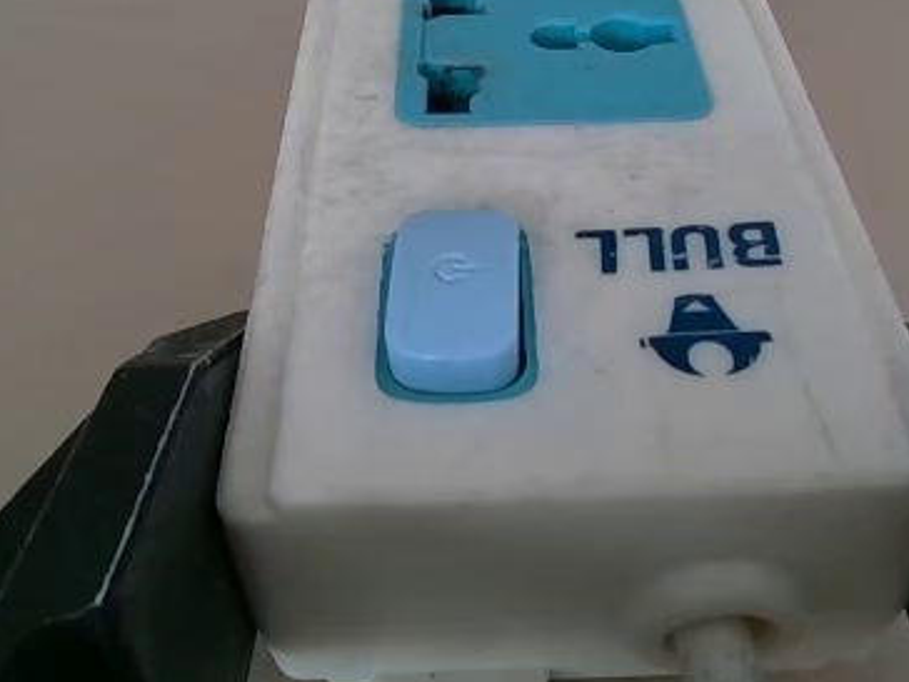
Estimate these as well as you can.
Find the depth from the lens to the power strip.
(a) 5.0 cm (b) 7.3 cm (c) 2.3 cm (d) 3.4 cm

b

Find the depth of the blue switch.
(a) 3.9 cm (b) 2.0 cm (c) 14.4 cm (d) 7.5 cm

d

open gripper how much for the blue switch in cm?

1.0 cm.

